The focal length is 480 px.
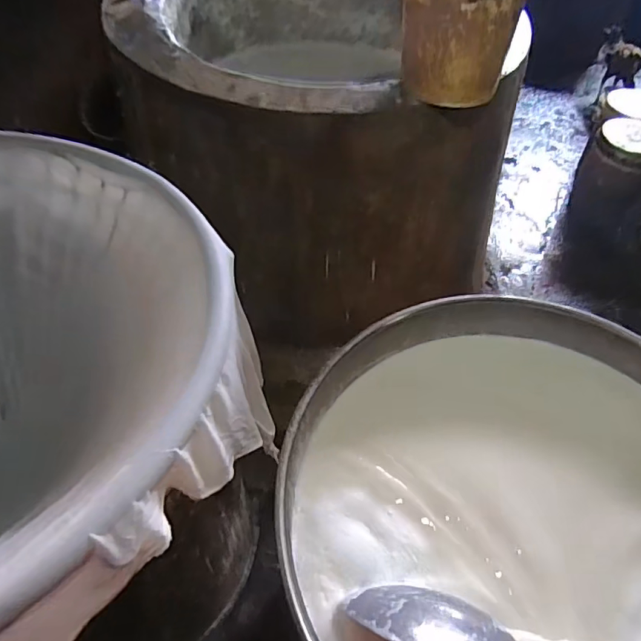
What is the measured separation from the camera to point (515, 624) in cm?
62.8

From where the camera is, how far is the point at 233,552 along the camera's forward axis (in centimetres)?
116.8

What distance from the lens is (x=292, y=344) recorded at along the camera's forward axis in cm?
153.2

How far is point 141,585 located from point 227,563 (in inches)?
8.80

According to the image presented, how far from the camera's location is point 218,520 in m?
0.997

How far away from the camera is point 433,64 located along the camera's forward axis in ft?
3.676

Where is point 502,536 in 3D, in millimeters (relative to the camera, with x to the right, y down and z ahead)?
(301, 359, 729)

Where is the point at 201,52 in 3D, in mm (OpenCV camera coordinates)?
(-420, -959, 1971)

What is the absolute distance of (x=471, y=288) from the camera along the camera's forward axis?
1.817 meters

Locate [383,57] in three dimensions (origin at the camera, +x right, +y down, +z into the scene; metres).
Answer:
(0.285, -1.104, 2.217)

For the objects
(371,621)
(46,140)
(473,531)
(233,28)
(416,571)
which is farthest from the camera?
(233,28)

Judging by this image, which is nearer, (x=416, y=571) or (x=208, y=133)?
(x=416, y=571)

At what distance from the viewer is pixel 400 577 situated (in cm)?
65.3

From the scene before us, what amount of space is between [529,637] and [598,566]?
166 millimetres

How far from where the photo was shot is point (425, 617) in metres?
0.509

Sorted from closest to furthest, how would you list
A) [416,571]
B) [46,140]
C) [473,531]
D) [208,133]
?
[416,571] < [473,531] < [46,140] < [208,133]

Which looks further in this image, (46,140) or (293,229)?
(293,229)

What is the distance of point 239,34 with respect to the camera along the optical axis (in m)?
2.142

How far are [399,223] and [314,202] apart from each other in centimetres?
24.5

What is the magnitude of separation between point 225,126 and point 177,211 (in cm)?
54.1

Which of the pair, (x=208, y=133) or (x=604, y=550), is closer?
(x=604, y=550)

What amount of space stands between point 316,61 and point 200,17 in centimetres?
55.5

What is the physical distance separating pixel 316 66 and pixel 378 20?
1.024 feet
